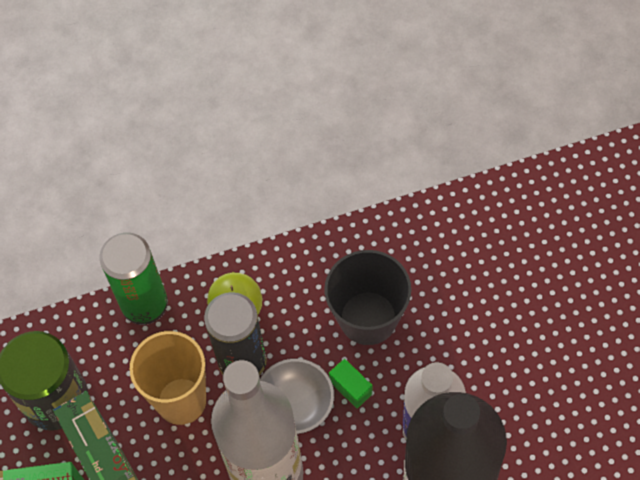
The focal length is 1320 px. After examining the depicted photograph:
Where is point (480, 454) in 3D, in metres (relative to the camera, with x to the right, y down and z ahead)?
(0.137, 0.182, 1.126)

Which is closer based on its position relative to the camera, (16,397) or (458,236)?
(16,397)

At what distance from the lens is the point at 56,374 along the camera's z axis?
1334mm

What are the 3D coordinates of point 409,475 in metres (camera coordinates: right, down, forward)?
(0.082, 0.214, 1.206)

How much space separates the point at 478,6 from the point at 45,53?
2.826ft

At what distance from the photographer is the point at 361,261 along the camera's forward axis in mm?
1425

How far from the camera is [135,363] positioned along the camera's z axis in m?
1.344

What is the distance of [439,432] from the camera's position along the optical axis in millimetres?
1118

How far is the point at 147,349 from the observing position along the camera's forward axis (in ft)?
4.455

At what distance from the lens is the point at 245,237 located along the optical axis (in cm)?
242.3

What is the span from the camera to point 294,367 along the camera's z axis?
1.427 meters

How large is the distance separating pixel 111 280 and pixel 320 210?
1.097 metres

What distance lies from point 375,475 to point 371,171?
3.762 feet

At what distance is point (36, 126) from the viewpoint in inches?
100.09

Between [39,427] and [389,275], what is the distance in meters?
0.409

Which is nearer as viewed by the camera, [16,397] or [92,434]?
[92,434]
